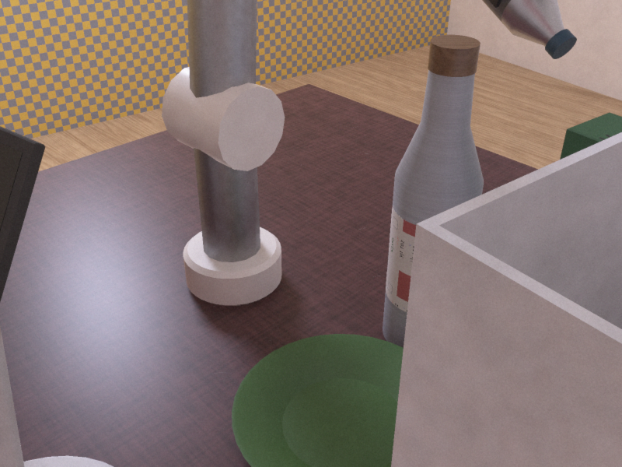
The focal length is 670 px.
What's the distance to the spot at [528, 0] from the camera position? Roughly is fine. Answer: 705mm
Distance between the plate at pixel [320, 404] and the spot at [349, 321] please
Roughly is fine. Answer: 98mm
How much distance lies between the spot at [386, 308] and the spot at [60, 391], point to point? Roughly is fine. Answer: 245mm
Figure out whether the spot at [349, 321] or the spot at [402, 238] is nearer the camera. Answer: the spot at [402, 238]
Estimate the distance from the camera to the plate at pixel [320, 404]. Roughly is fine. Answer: 461mm
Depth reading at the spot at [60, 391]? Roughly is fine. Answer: 477mm
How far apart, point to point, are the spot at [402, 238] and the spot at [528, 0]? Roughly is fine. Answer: 384mm
